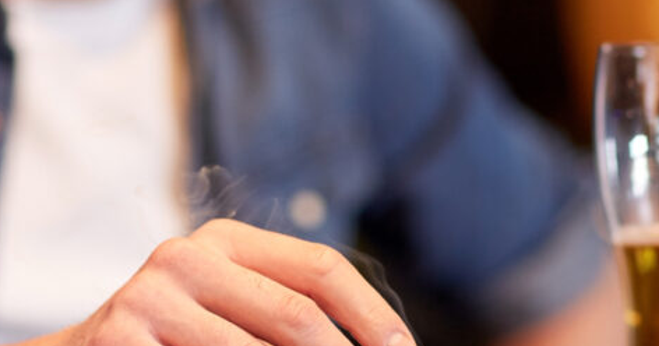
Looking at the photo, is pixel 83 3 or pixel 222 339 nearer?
pixel 222 339

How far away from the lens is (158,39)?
1476 millimetres

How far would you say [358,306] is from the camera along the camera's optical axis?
2.17ft

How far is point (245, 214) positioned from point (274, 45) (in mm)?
196

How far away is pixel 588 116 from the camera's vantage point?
3393mm

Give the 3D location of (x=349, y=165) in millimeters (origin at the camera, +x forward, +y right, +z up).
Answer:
(1555, 21, 8)

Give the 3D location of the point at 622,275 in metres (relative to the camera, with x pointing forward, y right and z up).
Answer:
(0.86, 0.17, -0.06)

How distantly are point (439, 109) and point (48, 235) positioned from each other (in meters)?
0.52

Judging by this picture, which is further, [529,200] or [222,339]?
[529,200]

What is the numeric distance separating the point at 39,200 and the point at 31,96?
0.11 metres

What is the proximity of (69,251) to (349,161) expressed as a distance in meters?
0.36

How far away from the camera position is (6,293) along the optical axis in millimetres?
1289

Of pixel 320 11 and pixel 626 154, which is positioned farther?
pixel 320 11

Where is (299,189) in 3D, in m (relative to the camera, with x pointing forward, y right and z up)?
(1.49, -0.03, -0.02)

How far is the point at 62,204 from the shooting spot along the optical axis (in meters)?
1.35

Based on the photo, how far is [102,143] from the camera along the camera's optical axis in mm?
1391

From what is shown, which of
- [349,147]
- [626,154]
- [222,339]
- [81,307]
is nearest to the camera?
[222,339]

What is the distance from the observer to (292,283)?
68cm

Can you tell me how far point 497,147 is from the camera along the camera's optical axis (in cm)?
168

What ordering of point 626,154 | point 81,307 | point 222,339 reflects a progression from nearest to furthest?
1. point 222,339
2. point 626,154
3. point 81,307

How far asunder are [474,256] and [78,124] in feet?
1.65

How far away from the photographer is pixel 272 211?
145cm

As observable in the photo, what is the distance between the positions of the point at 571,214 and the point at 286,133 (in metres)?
0.38
